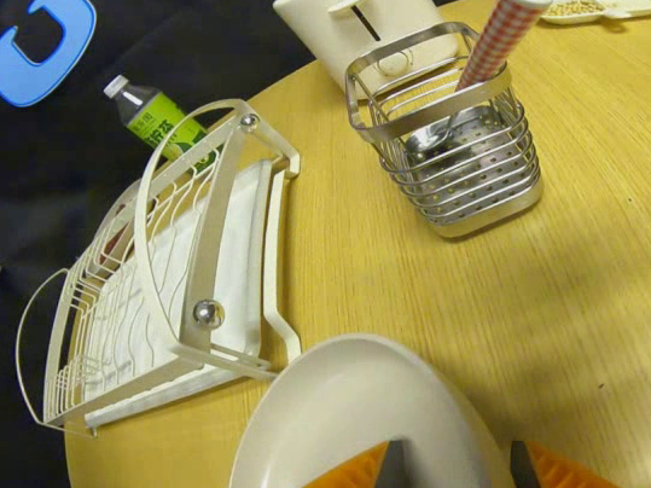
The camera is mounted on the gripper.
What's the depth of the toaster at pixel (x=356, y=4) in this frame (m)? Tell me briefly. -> Somewhere near 0.259 meters.
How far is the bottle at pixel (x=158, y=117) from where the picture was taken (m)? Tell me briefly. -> 0.412 meters, roughly.
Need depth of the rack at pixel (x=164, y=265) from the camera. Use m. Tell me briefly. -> Somewhere near 0.407 meters.
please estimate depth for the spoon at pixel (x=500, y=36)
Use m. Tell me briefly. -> 0.096 meters from the camera.
